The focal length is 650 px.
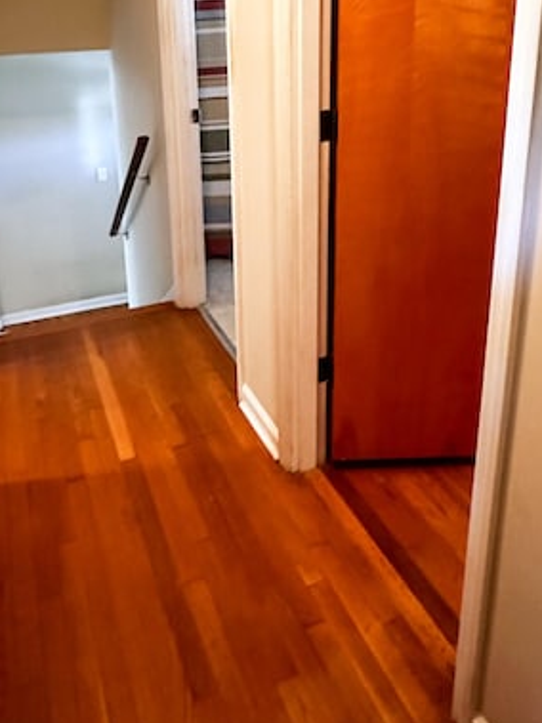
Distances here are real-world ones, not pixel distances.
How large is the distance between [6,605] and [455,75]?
1.75 metres

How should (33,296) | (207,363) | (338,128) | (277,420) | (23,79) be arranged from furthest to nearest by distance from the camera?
(33,296) > (23,79) > (207,363) > (277,420) > (338,128)

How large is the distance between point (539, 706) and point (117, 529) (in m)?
1.12

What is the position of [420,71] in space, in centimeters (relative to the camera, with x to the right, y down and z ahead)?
(40, -76, 159)

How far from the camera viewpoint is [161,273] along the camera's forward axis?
12.1ft

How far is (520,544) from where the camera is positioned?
122 centimetres

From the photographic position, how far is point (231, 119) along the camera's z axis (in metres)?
1.97

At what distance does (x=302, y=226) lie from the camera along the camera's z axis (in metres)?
1.75

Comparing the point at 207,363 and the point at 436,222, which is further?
the point at 207,363

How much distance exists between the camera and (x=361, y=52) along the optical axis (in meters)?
1.54

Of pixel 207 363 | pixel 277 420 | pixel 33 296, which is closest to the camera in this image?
pixel 277 420

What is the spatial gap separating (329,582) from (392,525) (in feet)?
0.89

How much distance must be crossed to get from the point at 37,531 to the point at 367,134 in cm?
144

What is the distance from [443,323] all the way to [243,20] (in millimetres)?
1072

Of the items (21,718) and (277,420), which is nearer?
(21,718)

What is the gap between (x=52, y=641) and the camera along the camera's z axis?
5.61ft

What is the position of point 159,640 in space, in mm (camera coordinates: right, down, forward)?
(-263, 596, 1715)

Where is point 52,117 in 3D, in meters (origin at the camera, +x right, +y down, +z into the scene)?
(-1.75, -1.95, 4.80)

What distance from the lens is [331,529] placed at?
1.99 metres

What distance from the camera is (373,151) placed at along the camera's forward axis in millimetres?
1679

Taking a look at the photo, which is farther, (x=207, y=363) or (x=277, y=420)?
(x=207, y=363)

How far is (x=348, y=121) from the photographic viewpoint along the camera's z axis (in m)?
1.63

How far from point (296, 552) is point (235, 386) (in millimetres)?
776
